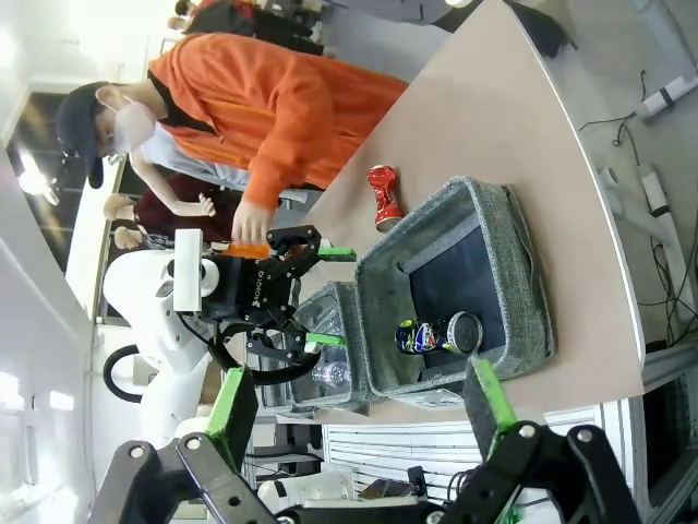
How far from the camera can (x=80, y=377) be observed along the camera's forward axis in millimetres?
4084

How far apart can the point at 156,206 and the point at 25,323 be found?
2.01m

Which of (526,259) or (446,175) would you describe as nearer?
(526,259)

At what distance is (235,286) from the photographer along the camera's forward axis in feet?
1.30

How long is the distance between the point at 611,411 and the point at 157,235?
228.8cm

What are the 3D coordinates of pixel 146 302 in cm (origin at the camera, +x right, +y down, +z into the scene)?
(-23.3, 3.8, 41.3)

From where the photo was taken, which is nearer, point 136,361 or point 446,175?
point 446,175

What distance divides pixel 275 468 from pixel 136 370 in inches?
132.53

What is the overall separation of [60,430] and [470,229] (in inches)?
178.55

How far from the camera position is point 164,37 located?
13.291ft

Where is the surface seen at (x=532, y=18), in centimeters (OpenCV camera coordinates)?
(72.2, -99.2, 121.8)

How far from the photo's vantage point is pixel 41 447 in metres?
2.60

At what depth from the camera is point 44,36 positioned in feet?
10.31

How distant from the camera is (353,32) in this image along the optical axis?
288.1 centimetres

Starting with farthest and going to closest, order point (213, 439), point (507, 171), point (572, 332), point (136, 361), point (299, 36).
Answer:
point (136, 361) > point (299, 36) > point (507, 171) > point (572, 332) > point (213, 439)

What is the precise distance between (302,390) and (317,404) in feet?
0.49

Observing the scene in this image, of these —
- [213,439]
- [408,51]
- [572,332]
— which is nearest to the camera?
[213,439]

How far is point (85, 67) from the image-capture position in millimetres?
3898

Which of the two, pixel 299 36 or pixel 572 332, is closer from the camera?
pixel 572 332

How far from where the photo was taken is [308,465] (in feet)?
8.67

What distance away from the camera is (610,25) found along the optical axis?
1059 millimetres

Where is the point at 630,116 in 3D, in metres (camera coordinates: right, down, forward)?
(0.959, -0.523, 1.034)

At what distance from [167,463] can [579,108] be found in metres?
1.62
